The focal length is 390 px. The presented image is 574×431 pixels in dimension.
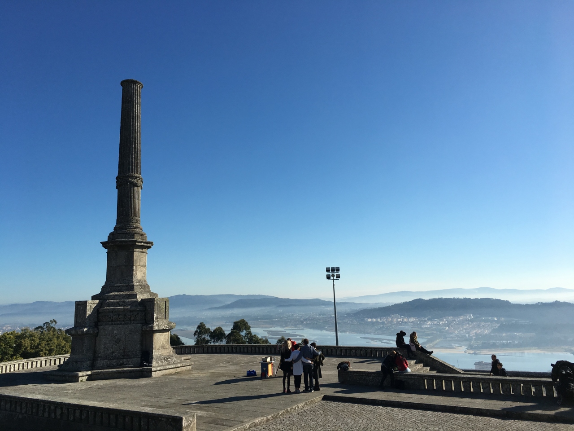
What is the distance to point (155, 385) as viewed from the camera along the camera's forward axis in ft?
44.1

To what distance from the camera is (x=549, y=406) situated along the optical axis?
895 centimetres

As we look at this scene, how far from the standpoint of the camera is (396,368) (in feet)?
39.1

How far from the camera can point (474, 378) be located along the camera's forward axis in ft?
35.0

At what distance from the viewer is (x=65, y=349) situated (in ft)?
157

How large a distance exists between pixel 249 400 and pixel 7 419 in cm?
575

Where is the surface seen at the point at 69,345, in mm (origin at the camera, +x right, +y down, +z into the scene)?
(-28012, 16761, 50531)

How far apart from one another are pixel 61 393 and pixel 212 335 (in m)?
42.5

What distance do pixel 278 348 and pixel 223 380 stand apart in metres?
9.42

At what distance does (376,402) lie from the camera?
9922mm

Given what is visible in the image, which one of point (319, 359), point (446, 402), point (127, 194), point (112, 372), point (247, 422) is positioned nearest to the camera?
point (247, 422)

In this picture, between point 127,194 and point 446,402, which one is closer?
point 446,402

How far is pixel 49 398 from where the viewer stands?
9.02m

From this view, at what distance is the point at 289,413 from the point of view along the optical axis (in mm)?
9203

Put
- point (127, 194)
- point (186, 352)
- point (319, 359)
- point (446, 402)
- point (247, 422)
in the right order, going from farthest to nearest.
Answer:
1. point (186, 352)
2. point (127, 194)
3. point (319, 359)
4. point (446, 402)
5. point (247, 422)

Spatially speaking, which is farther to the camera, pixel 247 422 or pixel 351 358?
pixel 351 358

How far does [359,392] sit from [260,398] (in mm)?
2797

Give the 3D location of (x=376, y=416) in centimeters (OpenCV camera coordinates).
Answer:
(197, 445, 869)

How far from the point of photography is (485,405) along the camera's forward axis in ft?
30.1

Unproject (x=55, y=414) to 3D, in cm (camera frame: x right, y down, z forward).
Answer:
(-500, 429, 848)

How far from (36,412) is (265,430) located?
528 centimetres

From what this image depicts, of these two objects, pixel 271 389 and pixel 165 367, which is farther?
pixel 165 367

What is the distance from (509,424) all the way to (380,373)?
4.34 meters
